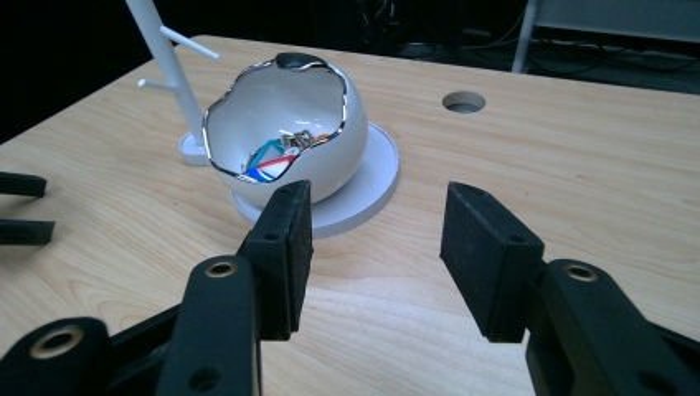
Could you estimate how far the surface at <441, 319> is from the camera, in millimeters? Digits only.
246

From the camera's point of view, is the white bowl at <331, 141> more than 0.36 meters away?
No.

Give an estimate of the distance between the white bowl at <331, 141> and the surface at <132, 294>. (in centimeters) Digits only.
20.6

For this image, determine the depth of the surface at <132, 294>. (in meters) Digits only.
0.291

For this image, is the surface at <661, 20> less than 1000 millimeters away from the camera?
No.

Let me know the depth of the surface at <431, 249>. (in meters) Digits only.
0.287

